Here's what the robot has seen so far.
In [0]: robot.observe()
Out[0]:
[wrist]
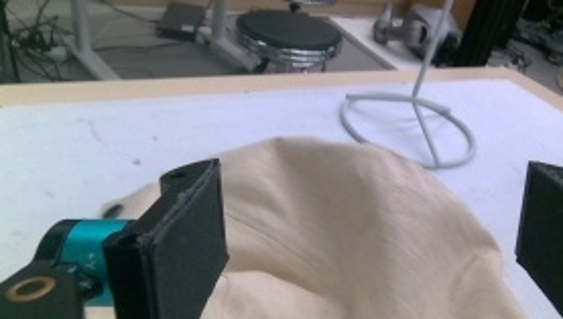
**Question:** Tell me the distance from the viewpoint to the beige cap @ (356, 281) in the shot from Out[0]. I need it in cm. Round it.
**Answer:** 22

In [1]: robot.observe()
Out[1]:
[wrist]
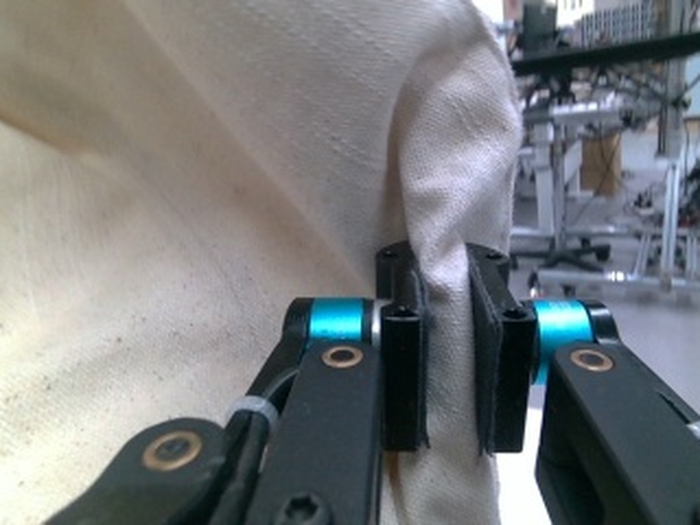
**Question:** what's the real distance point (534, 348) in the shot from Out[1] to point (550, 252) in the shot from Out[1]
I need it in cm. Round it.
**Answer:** 234

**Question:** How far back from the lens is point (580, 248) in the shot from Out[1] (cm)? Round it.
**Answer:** 218

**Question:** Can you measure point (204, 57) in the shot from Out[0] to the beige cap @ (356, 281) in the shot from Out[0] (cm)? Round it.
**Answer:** 192

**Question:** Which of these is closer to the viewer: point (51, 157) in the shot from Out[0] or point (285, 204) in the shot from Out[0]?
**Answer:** point (285, 204) in the shot from Out[0]

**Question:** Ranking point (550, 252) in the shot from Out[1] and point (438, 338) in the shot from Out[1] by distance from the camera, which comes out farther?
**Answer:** point (550, 252) in the shot from Out[1]

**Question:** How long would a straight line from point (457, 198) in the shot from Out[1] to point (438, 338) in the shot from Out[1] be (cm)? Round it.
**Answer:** 4

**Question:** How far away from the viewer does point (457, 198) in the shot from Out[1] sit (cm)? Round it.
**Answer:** 11

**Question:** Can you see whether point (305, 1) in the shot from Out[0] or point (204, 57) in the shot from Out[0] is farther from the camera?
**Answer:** point (204, 57) in the shot from Out[0]

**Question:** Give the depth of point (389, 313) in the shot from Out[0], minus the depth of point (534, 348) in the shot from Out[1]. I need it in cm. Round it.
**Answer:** 12

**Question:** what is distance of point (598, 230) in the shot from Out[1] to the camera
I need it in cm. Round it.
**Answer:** 231

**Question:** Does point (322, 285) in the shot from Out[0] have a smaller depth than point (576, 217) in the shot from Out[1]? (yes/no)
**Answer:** yes

